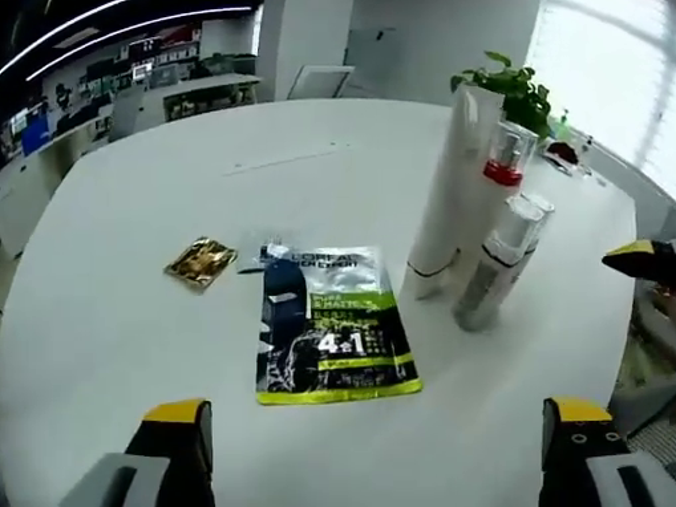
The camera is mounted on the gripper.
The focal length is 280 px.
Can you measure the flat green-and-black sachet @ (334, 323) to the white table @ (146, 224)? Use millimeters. Best guess: 297 mm.
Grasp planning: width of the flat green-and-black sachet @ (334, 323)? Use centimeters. The flat green-and-black sachet @ (334, 323): about 11.8 cm.
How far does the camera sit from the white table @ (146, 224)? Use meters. About 0.275 m from the camera.
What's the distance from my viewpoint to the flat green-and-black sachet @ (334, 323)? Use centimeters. Roughly 22.3 cm from the viewpoint.
